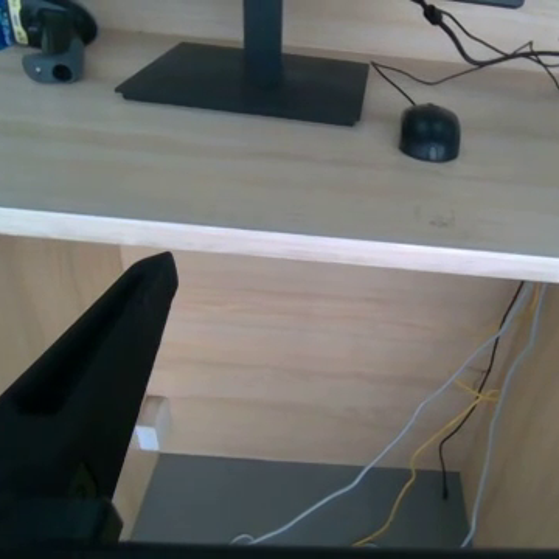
Q: Is the black mouse narrow enough to fit in a gripper that opens to 0.1 m?
Options: Yes | No
A: Yes
Q: Should the black mouse be slid right or left to be centred horizontally, assuming the camera doesn't move?
Options: right | left
A: left
